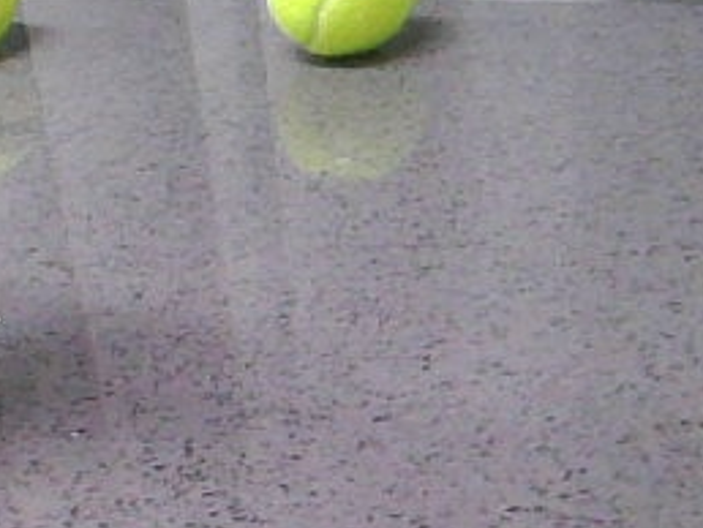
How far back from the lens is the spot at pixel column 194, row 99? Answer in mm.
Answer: Approximately 584 mm
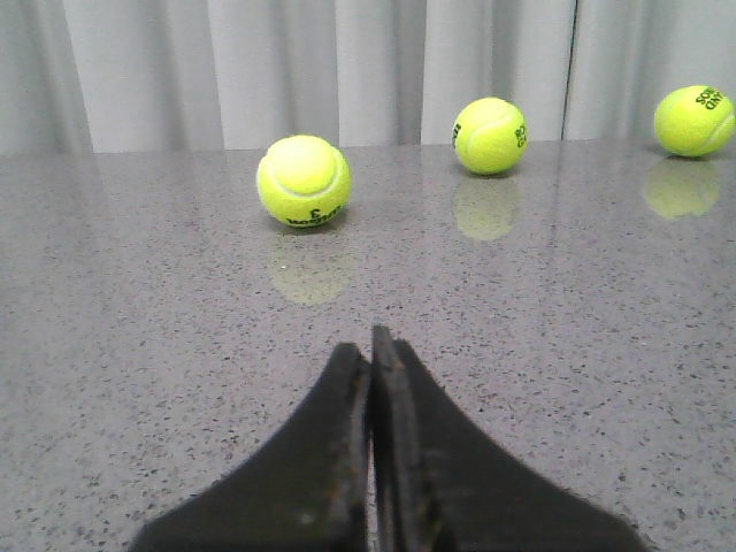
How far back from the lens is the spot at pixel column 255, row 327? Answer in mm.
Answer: Approximately 304 mm
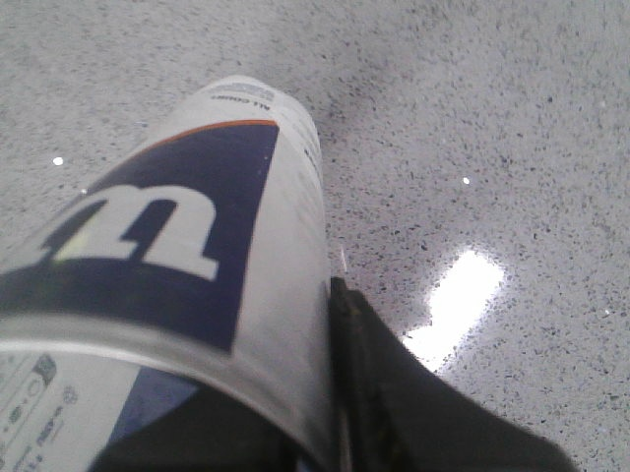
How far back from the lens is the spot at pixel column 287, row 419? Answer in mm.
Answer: Approximately 75 mm
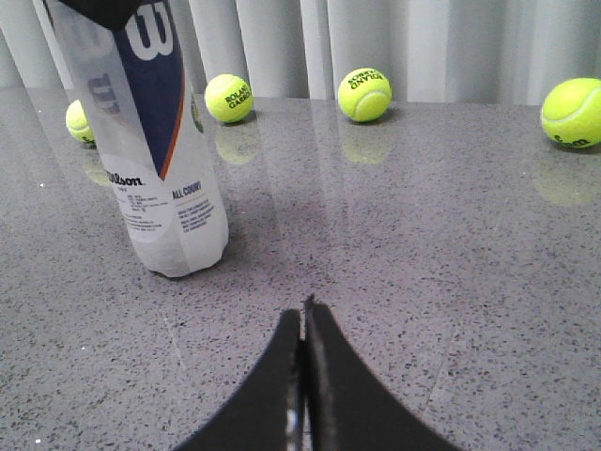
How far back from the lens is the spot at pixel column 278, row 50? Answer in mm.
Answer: Approximately 737 mm
